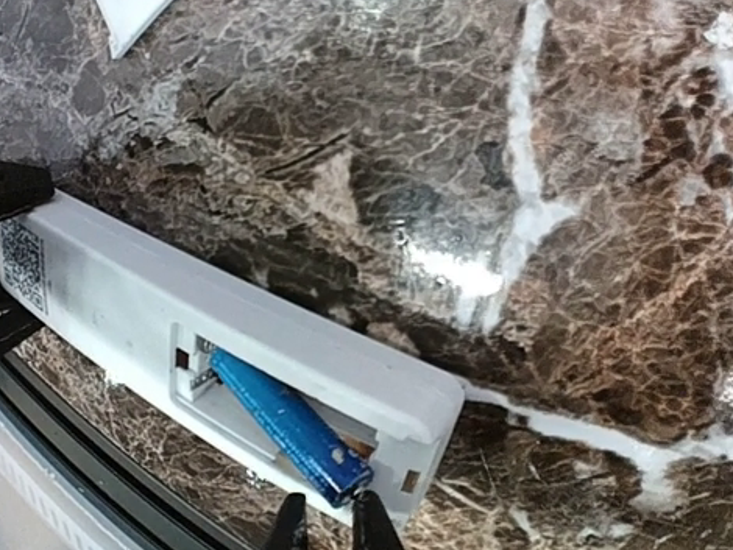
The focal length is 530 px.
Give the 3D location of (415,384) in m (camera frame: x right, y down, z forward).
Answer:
(0.009, 0.020, 0.096)

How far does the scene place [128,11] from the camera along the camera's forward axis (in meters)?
0.114

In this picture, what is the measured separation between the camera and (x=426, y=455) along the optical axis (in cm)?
9.0

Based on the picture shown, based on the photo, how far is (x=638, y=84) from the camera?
75 mm

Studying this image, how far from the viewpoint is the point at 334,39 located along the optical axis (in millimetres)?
96

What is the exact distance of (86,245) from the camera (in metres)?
0.119

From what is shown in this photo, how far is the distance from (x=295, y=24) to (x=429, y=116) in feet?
0.112

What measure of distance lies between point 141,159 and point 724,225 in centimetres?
13.3

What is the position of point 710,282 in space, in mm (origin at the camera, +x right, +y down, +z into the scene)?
(59, 2, 79)

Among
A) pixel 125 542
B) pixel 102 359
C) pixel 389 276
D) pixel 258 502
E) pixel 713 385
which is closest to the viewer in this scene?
pixel 713 385

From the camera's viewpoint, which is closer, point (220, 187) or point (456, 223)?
point (456, 223)

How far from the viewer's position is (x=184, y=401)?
118mm

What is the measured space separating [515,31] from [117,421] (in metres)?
0.176

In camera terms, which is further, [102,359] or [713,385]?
[102,359]

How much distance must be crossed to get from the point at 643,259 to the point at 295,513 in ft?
0.240

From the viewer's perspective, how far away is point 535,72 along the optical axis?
0.270 feet

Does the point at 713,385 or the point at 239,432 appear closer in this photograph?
the point at 713,385

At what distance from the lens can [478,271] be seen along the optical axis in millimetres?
98

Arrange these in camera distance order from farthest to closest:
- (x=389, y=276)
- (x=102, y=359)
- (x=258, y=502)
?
(x=258, y=502), (x=102, y=359), (x=389, y=276)

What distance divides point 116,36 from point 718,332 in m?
0.151

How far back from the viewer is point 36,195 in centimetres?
12.8

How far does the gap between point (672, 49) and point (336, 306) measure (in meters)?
0.083

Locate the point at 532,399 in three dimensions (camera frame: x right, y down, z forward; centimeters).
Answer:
(3.3, 2.5, 10.1)
